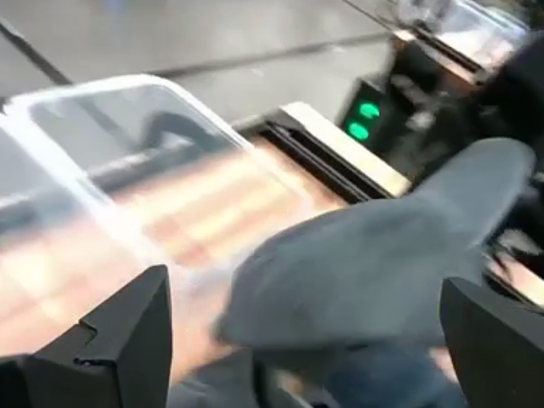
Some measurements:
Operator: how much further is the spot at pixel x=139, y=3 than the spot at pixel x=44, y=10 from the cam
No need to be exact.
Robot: 54 cm
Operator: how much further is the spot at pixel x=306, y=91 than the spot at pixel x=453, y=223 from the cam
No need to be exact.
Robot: 280 cm
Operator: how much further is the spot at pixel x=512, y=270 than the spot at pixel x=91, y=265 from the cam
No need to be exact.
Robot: 27 cm
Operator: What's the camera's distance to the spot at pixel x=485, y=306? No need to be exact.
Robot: 9 cm
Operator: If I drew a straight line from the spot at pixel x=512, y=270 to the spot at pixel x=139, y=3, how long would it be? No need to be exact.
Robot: 322 cm
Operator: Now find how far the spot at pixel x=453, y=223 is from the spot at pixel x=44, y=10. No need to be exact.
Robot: 308 cm
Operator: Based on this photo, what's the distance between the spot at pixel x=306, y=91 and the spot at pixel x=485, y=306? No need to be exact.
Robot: 306 cm
